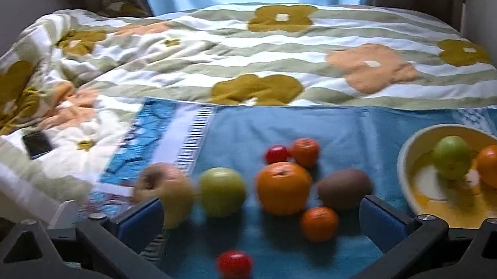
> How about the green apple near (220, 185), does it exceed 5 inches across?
No.
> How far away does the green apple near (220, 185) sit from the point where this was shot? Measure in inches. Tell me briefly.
12.9 inches, roughly.
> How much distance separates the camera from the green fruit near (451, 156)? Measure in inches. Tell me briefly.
Depth: 12.9 inches.
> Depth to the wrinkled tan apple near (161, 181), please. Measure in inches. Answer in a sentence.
That's 12.3 inches.
